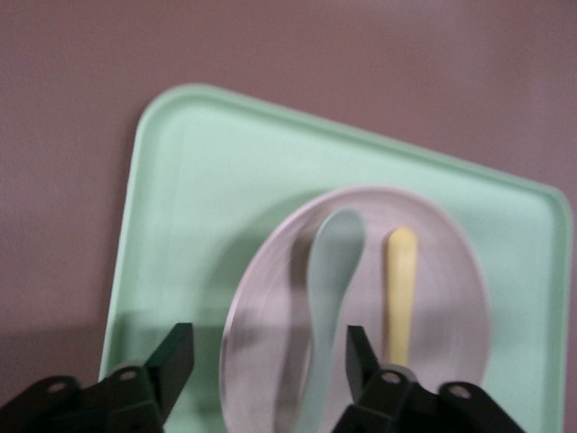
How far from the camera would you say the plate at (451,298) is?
I'd say 25.4 cm.
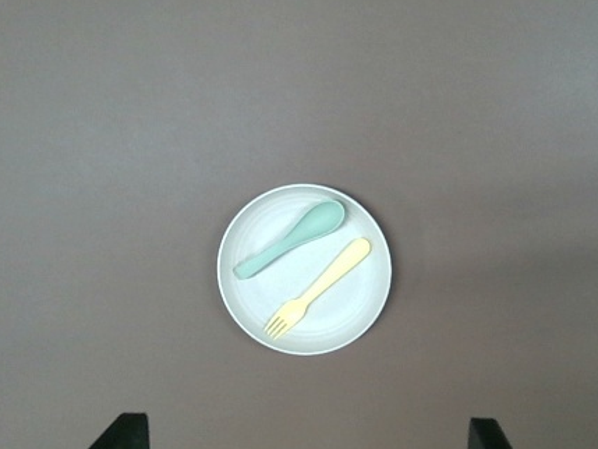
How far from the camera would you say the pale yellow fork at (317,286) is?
I'd say 63.2 cm.
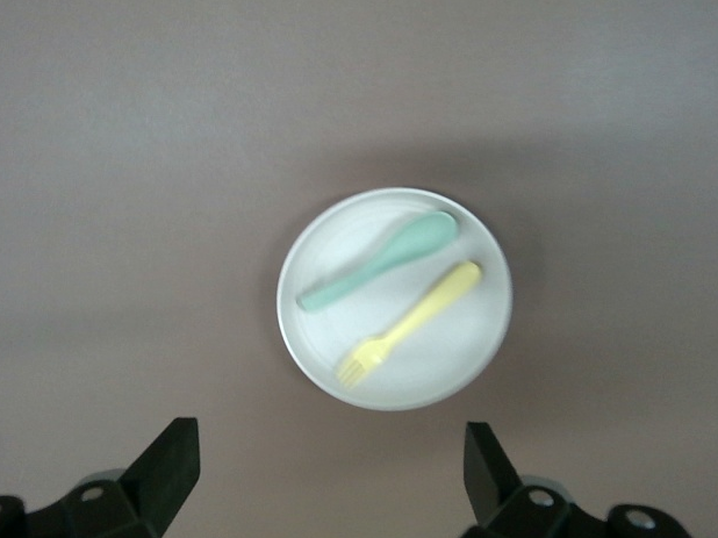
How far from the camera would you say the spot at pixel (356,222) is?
I'd say 38.3 cm.
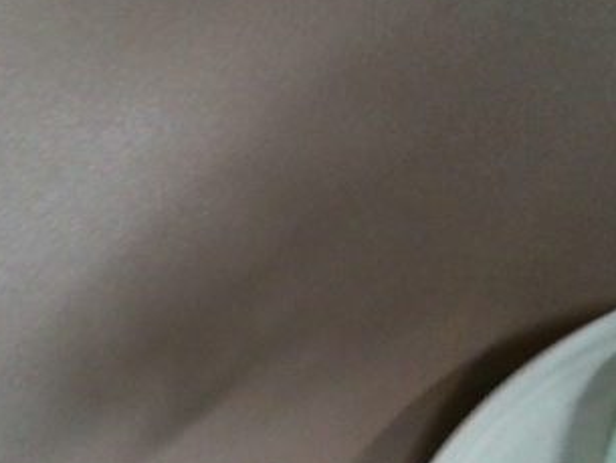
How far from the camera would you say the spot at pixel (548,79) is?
I'd say 18.2 cm.
